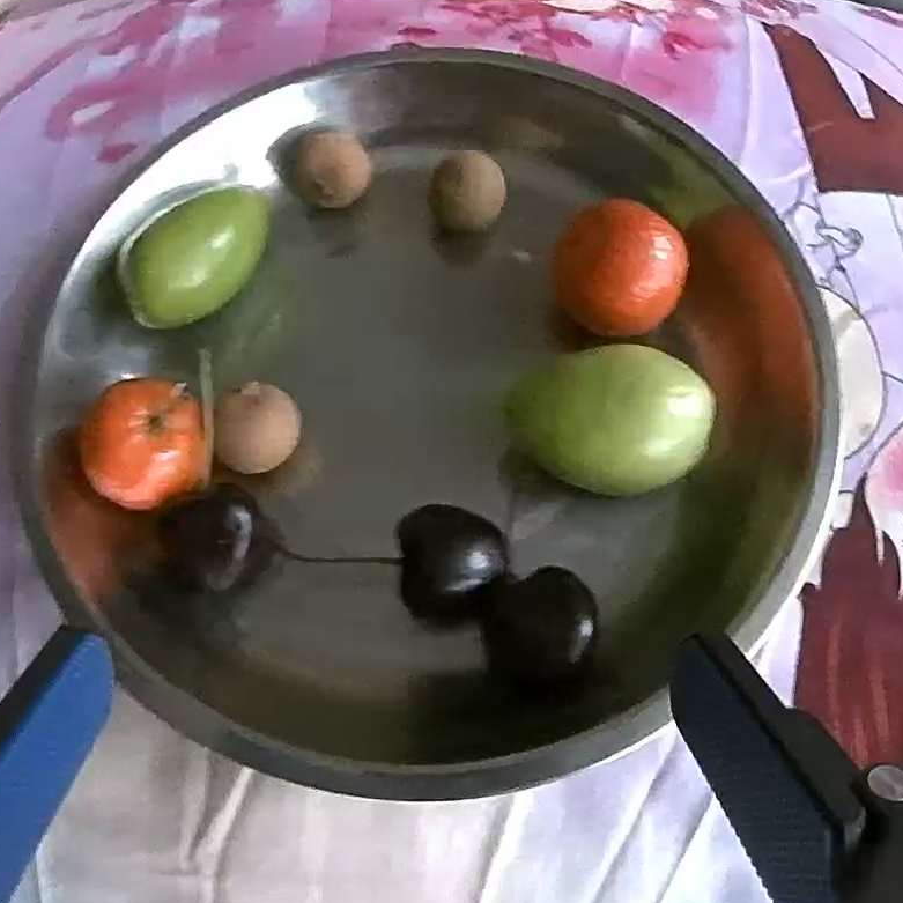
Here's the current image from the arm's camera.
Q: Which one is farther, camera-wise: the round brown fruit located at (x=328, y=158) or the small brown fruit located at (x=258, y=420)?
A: the round brown fruit
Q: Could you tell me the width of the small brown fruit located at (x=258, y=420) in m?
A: 0.024m
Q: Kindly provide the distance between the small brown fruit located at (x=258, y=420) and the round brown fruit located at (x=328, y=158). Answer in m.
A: 0.100m
